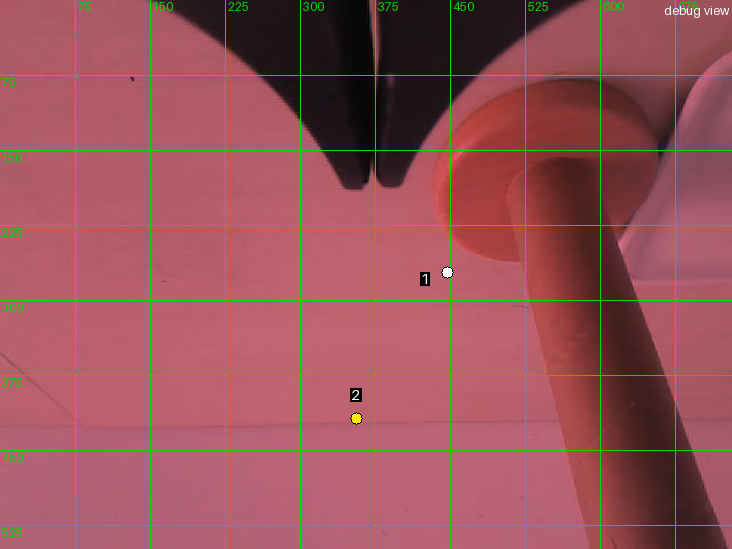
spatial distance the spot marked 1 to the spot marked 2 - 0.276 m
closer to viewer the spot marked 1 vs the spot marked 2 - the spot marked 1
